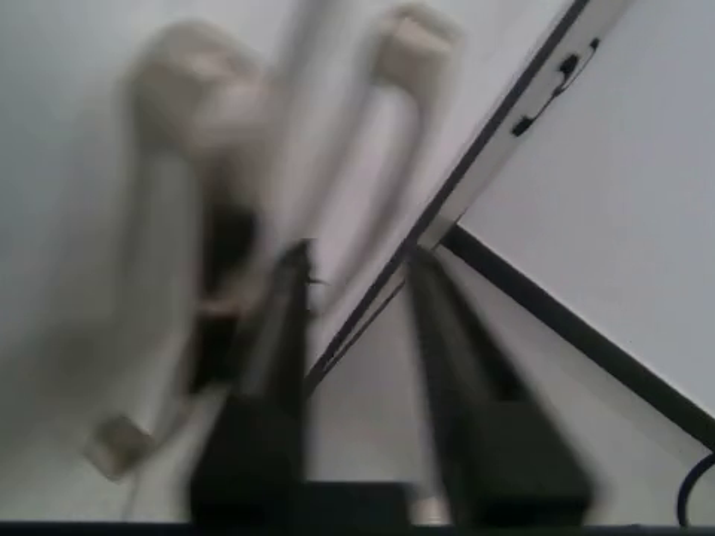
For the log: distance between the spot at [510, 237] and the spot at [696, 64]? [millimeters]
442 mm
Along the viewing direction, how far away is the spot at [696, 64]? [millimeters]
849 mm
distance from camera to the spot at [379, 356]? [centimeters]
91.9 cm
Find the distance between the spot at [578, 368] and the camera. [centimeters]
112.4 cm
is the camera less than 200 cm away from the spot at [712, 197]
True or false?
True
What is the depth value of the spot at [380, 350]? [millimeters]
927 mm
